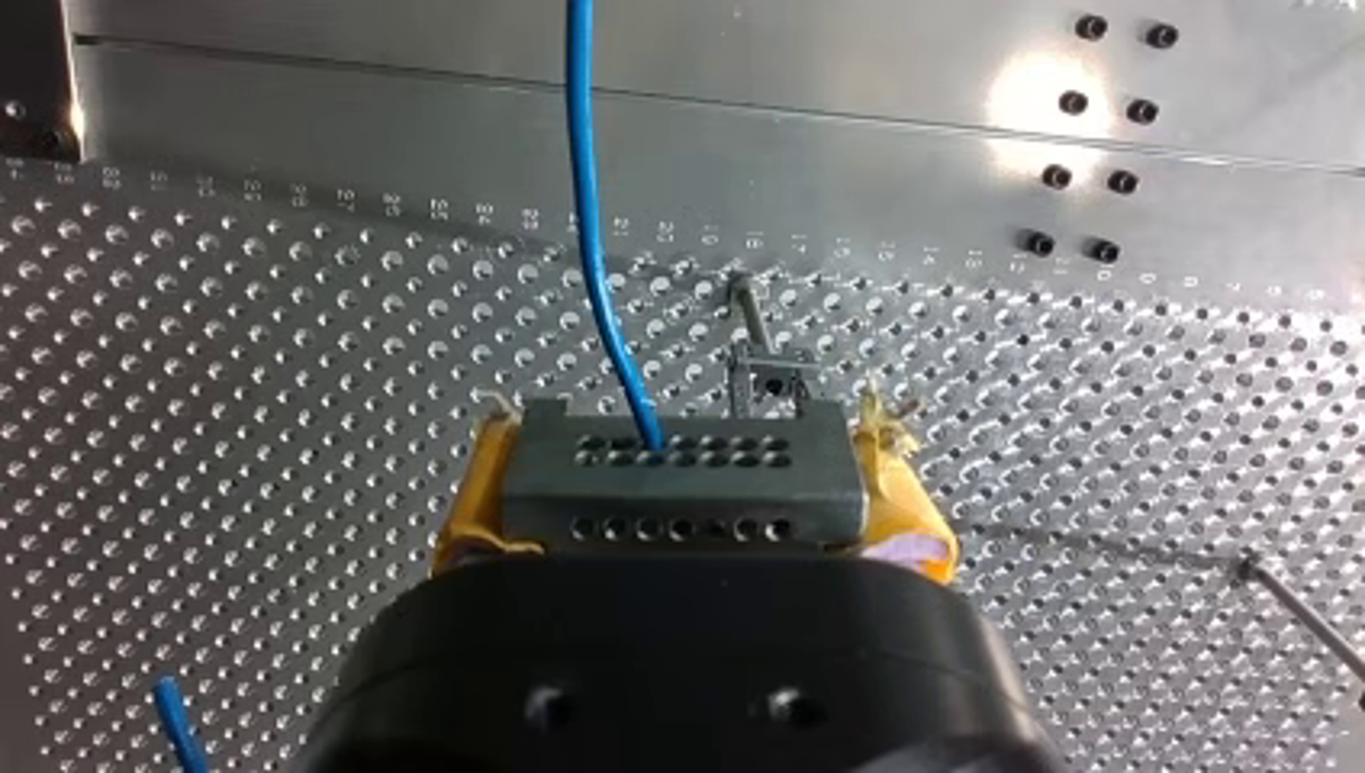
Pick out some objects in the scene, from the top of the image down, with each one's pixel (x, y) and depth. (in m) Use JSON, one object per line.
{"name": "metal rod", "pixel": [742, 291], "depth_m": 0.432}
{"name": "metal rod", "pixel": [1253, 571], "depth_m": 0.495}

